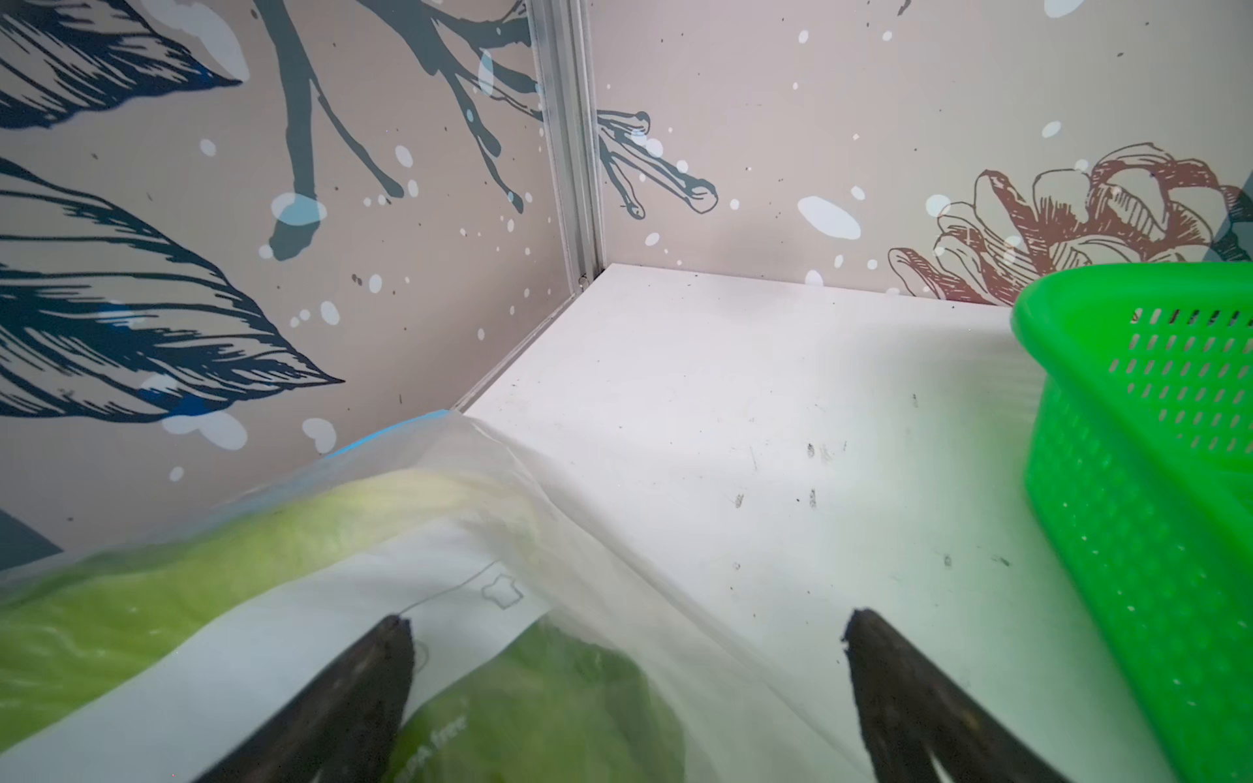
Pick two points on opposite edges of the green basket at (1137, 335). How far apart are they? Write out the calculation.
Real span ≈ 17.2 cm
Edges: (1132, 264), (1132, 687)
Span in pixels = 687 − 264 = 423 px
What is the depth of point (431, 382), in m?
0.38
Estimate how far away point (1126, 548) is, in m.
0.15
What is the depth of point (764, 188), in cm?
45.3
